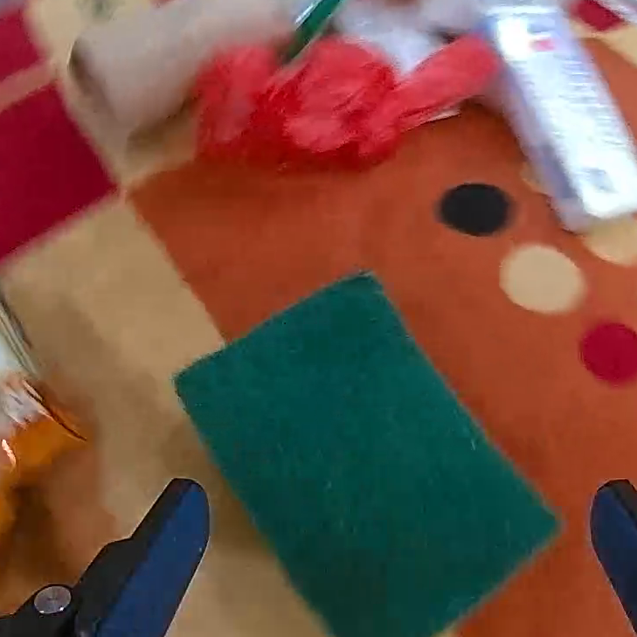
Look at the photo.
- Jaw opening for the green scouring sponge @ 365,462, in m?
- 0.062 m.
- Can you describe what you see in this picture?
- A flat green pad lies on a patterned orange, tan and red surface between two dark gripper fingers, with a cardboard tube, a crumpled red item and shiny packaging around it.
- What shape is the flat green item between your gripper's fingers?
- It is rectangular.
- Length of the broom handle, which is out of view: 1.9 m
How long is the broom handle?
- The broom handle is 1.9 m long.
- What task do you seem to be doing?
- Reaching to pick up a green pad
